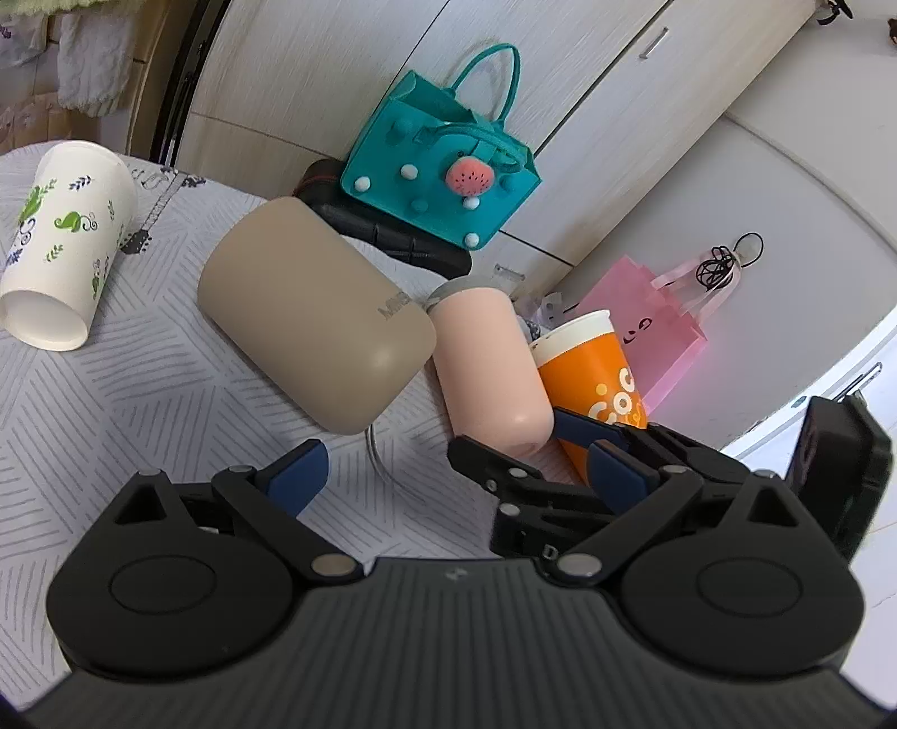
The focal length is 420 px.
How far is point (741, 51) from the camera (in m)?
0.630
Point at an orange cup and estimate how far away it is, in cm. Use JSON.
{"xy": [581, 360], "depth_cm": 27.9}
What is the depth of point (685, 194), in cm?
89.3
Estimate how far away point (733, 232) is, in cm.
75.6
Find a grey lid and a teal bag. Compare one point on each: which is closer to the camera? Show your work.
Grey lid: at (465, 282), depth ~ 26.7 cm
Teal bag: at (428, 160), depth ~ 60.0 cm
Depths: 26.7 < 60.0
Answer: grey lid
